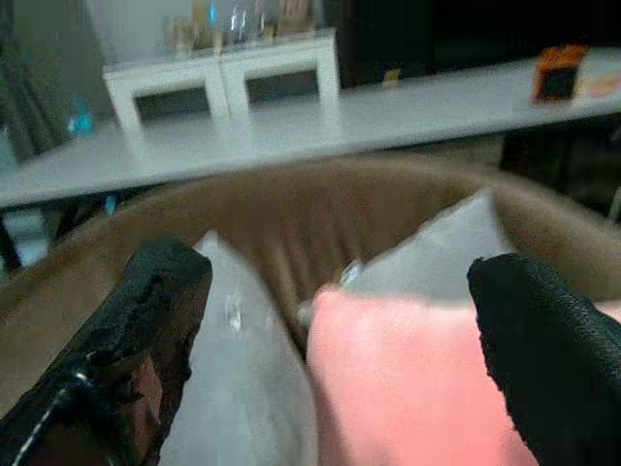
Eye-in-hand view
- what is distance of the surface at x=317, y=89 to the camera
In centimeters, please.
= 126.5
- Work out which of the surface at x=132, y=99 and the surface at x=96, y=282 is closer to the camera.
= surface at x=96, y=282
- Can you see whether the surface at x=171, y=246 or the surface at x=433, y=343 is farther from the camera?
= surface at x=433, y=343
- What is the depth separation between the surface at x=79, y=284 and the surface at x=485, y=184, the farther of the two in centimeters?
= 8.7
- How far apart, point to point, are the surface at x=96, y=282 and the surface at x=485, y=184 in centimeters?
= 52.5
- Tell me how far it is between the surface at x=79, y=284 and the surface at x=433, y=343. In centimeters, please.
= 40.7
